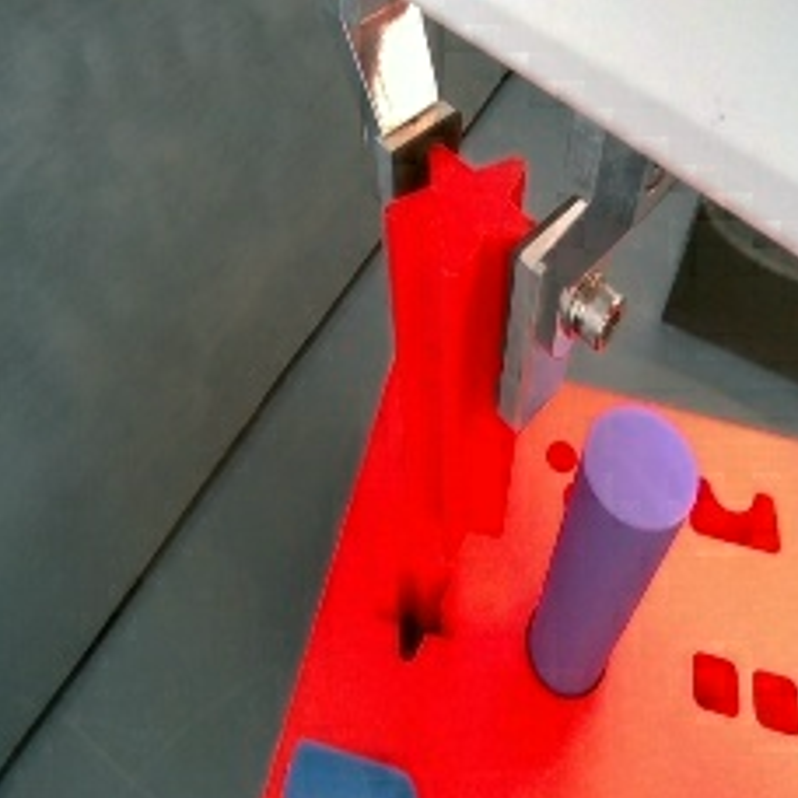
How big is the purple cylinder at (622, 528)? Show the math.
True span ≈ 9.9 cm
Opposite edges: (573, 694), (656, 416)
Span in pixels = √((656 - 573)² + (694 - 416)²) = 290 px
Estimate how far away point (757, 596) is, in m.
0.245
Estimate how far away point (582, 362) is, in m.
0.377
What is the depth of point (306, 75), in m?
0.385
